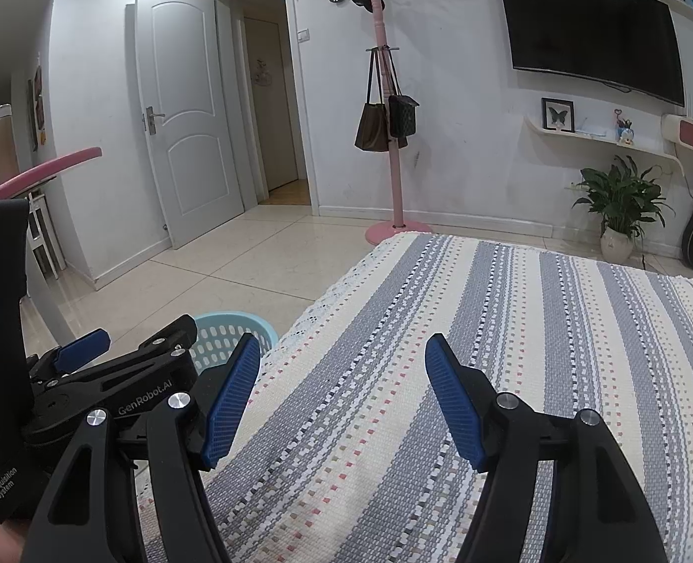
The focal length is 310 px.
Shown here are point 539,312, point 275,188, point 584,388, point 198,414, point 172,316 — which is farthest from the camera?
point 275,188

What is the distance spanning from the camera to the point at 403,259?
20.46 inches

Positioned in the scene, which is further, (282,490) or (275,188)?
(275,188)

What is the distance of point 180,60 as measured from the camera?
5.007ft

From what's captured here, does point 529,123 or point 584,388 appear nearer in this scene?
point 584,388

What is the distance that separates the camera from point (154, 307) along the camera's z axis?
1.261 meters

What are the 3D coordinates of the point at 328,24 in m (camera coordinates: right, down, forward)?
(-0.111, -1.560, 1.376)

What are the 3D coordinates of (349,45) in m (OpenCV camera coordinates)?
(0.022, -1.378, 1.407)

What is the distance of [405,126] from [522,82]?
0.702 meters

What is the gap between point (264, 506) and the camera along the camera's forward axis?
0.191 meters

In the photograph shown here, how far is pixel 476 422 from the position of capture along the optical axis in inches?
2.82

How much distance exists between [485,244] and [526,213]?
3.995 ft

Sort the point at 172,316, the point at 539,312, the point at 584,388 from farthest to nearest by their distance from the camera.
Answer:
the point at 172,316, the point at 539,312, the point at 584,388

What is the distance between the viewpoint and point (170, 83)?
153.1 cm

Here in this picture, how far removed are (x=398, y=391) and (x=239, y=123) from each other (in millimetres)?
2608

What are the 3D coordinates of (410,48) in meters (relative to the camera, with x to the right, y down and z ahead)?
(0.353, -1.265, 1.296)

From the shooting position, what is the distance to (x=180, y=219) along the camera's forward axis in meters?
1.907

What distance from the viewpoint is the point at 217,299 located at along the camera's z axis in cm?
127.6

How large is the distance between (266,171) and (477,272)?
9.429ft

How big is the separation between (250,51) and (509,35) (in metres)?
2.509

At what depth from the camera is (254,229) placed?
2.047 metres

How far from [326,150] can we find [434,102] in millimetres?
766

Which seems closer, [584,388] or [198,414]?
[198,414]
